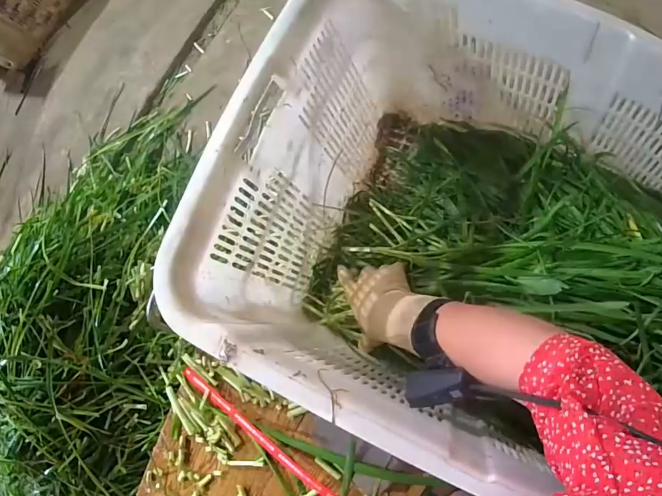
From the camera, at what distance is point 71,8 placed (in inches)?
50.37

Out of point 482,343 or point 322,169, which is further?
point 322,169

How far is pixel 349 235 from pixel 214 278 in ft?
1.009

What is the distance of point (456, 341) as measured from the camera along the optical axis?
39.2cm

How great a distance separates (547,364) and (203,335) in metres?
0.287

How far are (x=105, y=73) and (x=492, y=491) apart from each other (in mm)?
1297

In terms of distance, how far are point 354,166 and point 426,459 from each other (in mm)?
511

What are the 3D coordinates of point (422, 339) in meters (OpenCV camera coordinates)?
(0.092, 0.089, 0.425)

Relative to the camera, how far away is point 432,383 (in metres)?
0.403

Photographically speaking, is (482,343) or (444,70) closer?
(482,343)

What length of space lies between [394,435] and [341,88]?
0.460 meters

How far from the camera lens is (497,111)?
24.51 inches

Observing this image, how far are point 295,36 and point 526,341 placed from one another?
38.4cm

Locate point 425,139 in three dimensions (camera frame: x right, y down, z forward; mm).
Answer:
(159, -185, 714)

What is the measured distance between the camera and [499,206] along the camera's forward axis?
0.593 metres

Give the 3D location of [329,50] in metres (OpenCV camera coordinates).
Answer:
(0.002, -0.252, 0.518)

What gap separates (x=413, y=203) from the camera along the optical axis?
0.679m

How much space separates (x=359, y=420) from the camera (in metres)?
0.322

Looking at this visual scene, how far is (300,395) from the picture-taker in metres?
0.336

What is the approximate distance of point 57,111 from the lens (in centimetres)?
111.1
